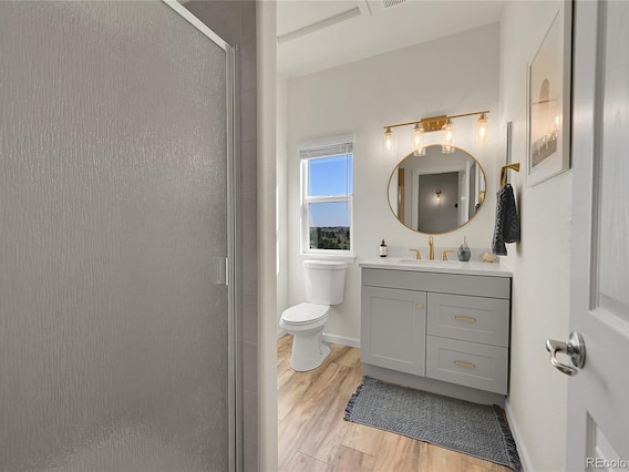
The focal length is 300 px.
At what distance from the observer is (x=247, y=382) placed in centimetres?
119

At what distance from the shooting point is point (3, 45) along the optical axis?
553mm

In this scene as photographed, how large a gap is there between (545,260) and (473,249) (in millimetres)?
1305

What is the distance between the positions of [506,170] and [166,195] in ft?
6.61

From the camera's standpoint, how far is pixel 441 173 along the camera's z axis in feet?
8.30

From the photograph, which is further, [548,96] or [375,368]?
[375,368]

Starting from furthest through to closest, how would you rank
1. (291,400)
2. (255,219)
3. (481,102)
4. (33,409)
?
(481,102) → (291,400) → (255,219) → (33,409)

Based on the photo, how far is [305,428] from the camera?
1695 mm

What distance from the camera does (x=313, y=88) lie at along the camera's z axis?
116 inches

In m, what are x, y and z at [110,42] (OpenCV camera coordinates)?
(-0.53, -0.49, 0.74)

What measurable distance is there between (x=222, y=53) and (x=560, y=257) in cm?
139

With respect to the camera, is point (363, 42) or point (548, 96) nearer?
point (548, 96)

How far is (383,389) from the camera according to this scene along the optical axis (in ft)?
6.97

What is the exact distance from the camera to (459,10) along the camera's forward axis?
2.15 m

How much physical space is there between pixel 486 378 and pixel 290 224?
2061 mm

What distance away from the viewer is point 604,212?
557 millimetres

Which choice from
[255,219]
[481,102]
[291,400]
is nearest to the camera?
[255,219]

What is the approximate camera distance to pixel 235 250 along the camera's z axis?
1158 mm

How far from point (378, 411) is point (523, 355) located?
88 cm

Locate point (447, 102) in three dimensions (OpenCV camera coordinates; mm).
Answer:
(1074, -1081, 2466)

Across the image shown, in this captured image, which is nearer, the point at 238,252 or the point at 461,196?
the point at 238,252

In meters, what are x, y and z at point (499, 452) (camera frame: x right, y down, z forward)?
(0.94, 1.10, 1.55)

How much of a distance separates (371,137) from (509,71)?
109 cm
